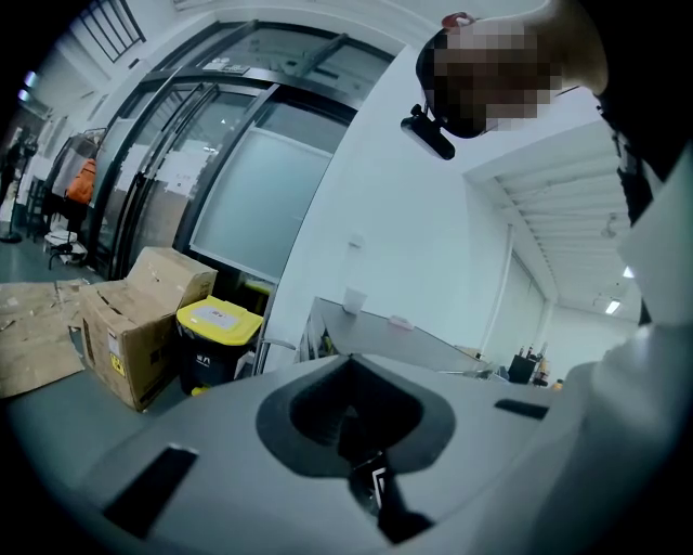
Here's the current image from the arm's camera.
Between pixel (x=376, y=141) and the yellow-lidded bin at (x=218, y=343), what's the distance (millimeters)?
1614 millimeters
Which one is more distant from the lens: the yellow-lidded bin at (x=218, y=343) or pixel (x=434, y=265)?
Pixel (x=434, y=265)
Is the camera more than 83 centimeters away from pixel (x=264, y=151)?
Yes
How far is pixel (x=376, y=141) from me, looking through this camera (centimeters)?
103.8 centimeters
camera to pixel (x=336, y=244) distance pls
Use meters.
1.039 meters
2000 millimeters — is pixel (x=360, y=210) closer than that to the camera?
Yes
